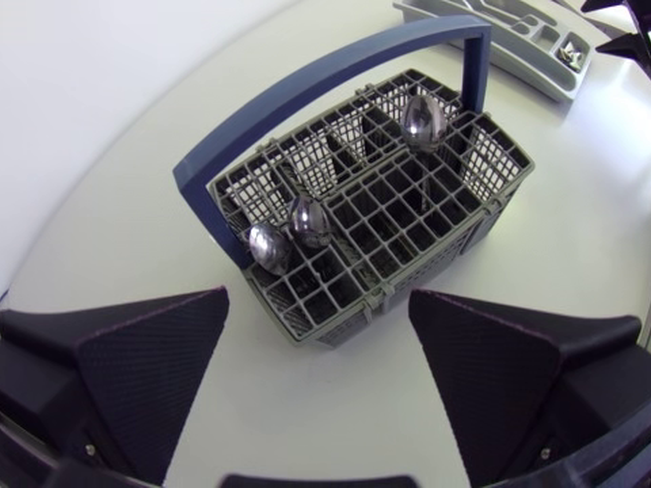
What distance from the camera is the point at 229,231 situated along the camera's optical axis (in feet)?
0.542

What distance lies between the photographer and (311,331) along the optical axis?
17.7cm

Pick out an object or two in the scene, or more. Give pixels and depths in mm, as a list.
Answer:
- basket (419, 231): 192 mm

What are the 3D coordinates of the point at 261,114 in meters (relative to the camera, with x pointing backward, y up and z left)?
(-0.125, 0.057, 0.028)

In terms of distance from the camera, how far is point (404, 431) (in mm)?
240

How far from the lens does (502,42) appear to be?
1.280 feet

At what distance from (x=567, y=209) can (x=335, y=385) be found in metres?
0.329

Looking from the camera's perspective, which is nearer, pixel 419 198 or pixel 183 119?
pixel 419 198

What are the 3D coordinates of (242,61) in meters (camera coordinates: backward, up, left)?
(-0.505, 0.352, 0.162)

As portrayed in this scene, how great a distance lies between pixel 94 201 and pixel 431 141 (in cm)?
54.3

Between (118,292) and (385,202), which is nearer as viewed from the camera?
(385,202)

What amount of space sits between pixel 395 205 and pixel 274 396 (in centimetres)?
21.3

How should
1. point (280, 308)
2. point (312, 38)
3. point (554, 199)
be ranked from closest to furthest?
point (280, 308) < point (554, 199) < point (312, 38)

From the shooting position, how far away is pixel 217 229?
160mm

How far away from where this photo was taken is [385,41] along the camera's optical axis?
12.5 centimetres

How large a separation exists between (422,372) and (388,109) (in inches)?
9.31

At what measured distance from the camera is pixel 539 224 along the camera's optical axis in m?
0.288

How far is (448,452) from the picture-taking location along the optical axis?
223mm
